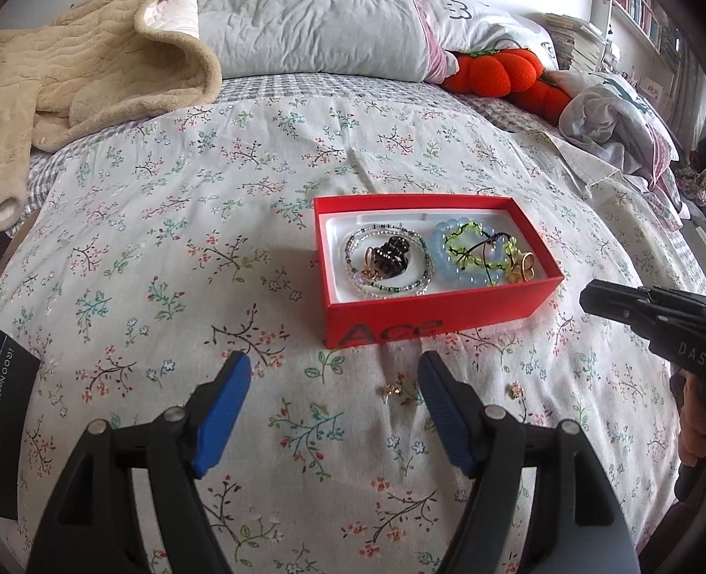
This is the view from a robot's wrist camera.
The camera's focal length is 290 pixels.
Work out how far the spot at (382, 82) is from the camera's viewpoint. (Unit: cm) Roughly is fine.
roughly 56 cm

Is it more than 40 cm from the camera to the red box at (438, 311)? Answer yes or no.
no

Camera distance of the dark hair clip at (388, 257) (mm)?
roughly 180 mm

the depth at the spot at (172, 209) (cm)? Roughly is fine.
roughly 26 cm

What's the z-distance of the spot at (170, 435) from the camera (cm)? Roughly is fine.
roughly 6 cm

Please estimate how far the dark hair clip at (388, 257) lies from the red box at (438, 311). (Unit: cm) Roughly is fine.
roughly 5 cm

